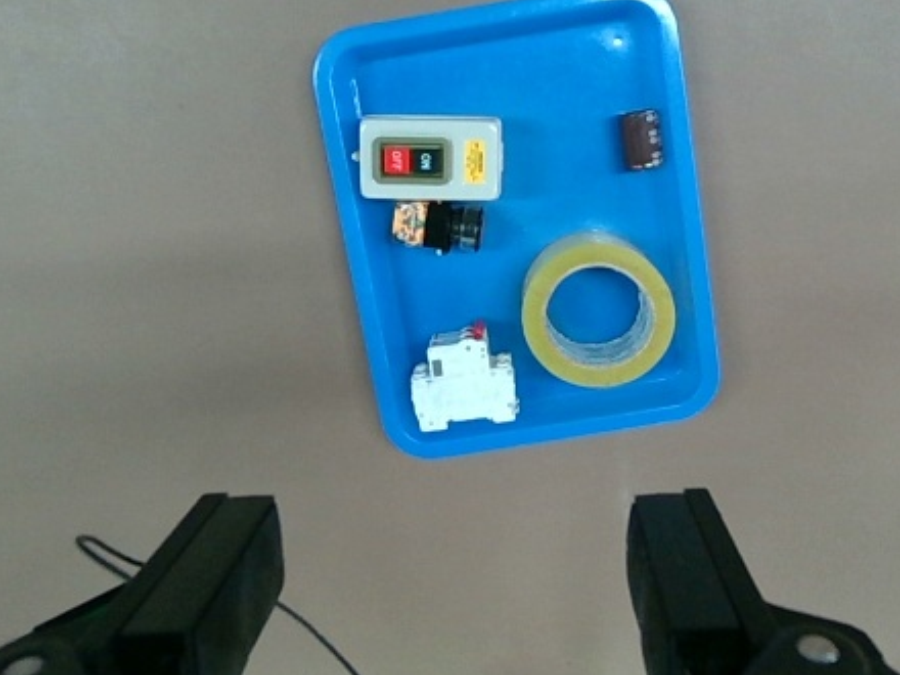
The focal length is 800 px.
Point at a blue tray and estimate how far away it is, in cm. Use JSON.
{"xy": [520, 23], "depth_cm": 57.8}
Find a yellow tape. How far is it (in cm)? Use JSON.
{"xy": [602, 316], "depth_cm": 63.4}
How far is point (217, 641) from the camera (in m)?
0.144
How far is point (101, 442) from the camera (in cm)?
65.4
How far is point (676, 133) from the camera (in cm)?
57.8
